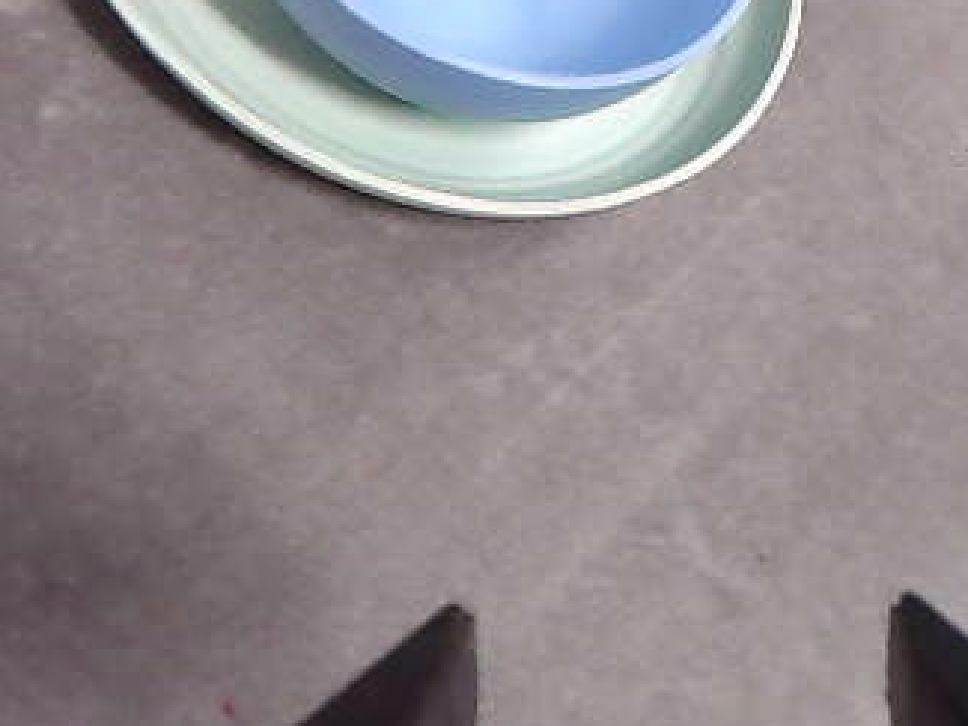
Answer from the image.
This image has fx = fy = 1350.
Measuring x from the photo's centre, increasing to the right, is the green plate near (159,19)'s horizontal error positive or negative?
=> Negative
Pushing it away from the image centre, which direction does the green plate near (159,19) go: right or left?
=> Left
